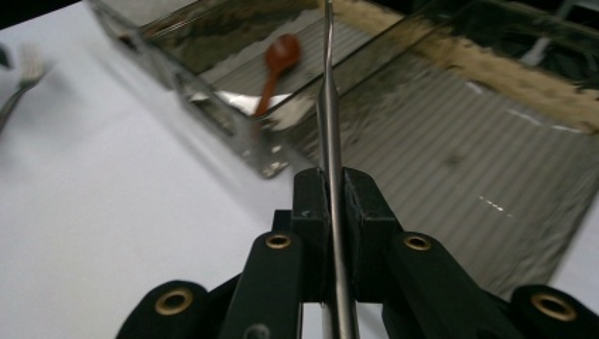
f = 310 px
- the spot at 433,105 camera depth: 0.312 meters
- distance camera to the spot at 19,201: 0.273 meters
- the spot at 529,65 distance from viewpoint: 0.296 meters
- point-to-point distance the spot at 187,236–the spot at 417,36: 0.287 meters
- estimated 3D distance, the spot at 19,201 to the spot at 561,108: 0.511 meters
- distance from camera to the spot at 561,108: 0.293 meters
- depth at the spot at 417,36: 0.307 meters
